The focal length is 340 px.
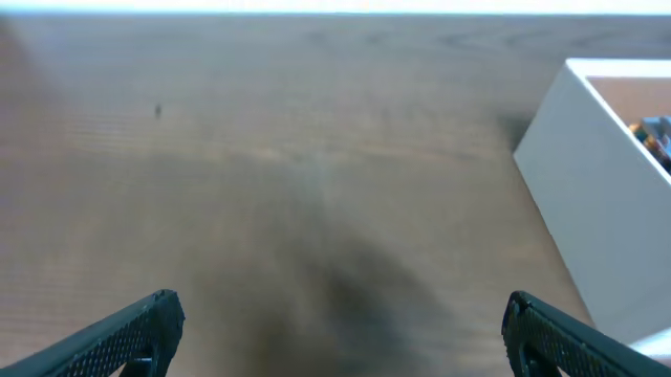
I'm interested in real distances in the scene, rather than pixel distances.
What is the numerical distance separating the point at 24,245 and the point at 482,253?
0.355 metres

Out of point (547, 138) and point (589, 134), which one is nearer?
point (589, 134)

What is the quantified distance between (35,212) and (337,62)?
35.3 cm

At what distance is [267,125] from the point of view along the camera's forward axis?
1.178ft

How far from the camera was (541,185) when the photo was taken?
0.942 feet

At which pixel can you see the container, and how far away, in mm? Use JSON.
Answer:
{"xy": [587, 199], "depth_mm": 234}

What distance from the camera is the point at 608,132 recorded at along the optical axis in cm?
21.7

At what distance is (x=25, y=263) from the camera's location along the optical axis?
252mm

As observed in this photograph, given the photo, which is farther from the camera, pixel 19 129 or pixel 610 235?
pixel 19 129

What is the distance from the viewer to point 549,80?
1.389 feet

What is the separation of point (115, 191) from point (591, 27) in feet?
2.225

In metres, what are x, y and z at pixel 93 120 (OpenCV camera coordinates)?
(-0.262, -0.073, 0.362)

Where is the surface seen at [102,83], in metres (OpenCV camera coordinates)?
(-0.288, -0.129, 0.411)

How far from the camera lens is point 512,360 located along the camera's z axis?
90 millimetres

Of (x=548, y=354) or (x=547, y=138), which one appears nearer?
(x=548, y=354)

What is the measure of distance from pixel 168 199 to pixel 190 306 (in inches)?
4.09

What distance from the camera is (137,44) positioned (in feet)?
1.559

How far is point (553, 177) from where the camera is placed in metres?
0.273
